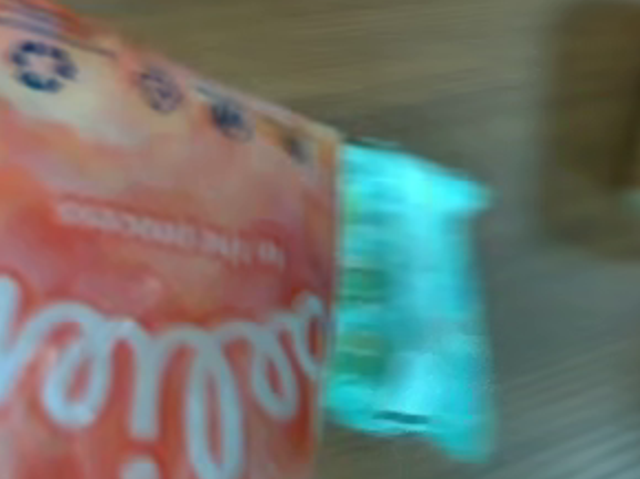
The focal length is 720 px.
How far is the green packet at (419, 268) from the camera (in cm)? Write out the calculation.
True span ~ 9.5 cm
Endpoints: (407, 432), (428, 164)
Apparent span = sqrt((428 - 407)**2 + (432 - 164)**2) = 269 px
Distance = focal length * true span / apparent span = 720 * 9.5 / 269 = 25.4 cm
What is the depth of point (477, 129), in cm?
31.9
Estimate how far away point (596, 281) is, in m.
0.34
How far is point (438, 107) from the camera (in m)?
0.31
